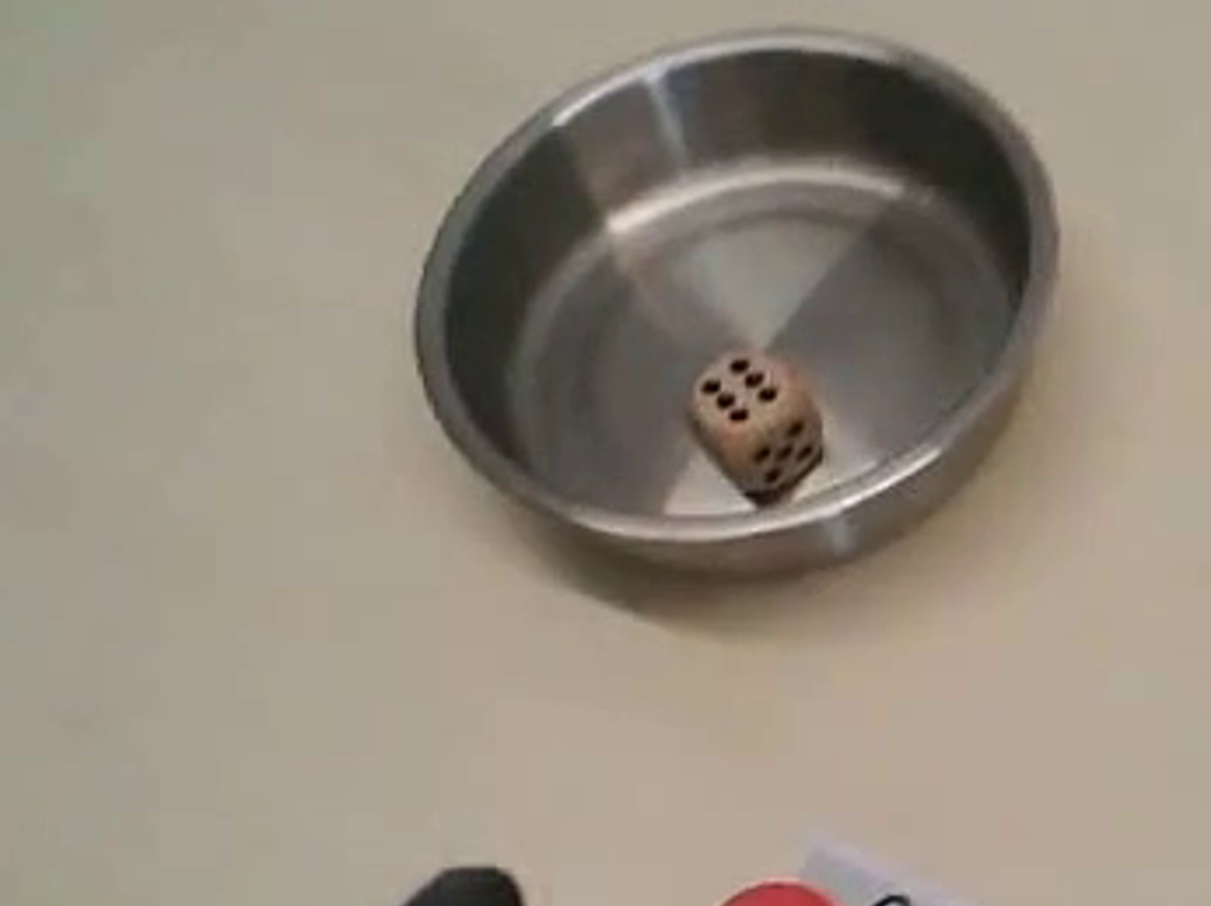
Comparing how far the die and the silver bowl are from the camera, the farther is the silver bowl.
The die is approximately 3.9 centimetres in width.
